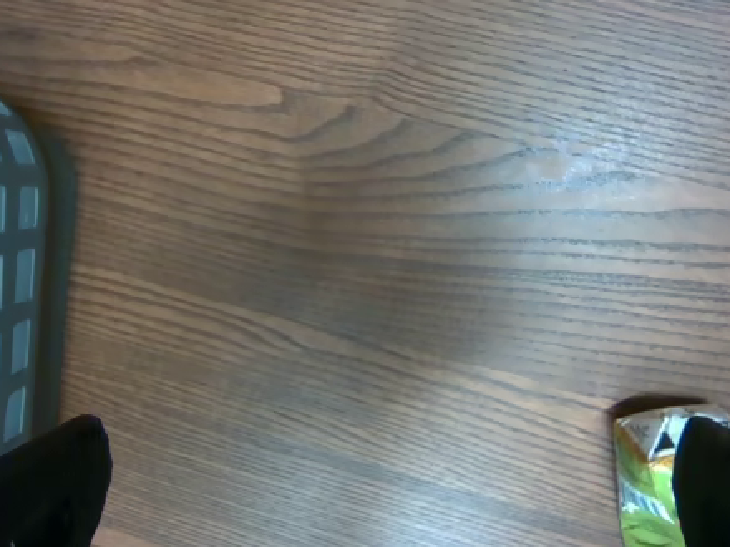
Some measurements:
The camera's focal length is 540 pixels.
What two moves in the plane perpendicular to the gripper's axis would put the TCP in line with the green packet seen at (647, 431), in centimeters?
13.8 centimeters to the right, 13.1 centimeters down

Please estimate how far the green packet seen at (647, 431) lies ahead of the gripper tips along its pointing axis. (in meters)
Around 0.139 meters

